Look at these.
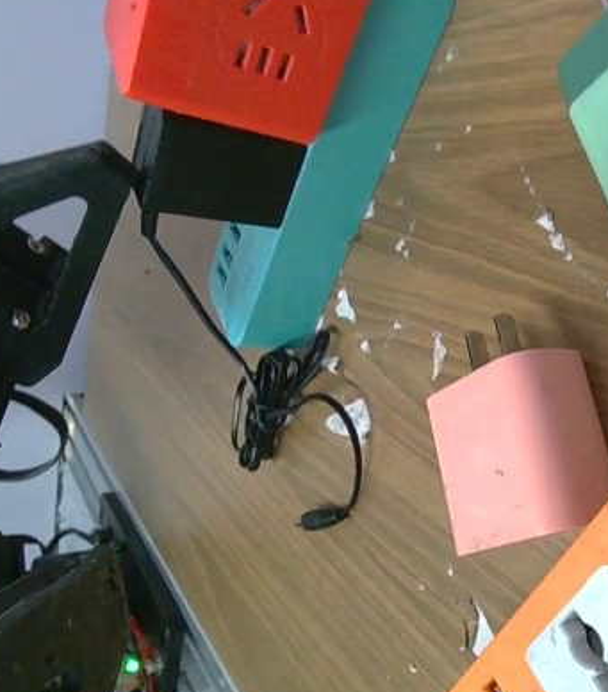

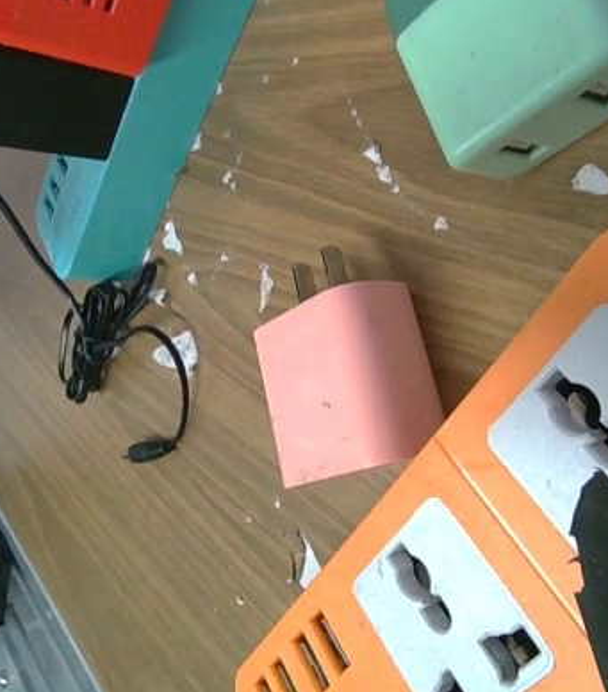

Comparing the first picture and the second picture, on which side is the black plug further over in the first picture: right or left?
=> Right
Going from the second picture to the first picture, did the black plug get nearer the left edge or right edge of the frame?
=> Right edge
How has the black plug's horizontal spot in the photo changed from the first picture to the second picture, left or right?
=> Left
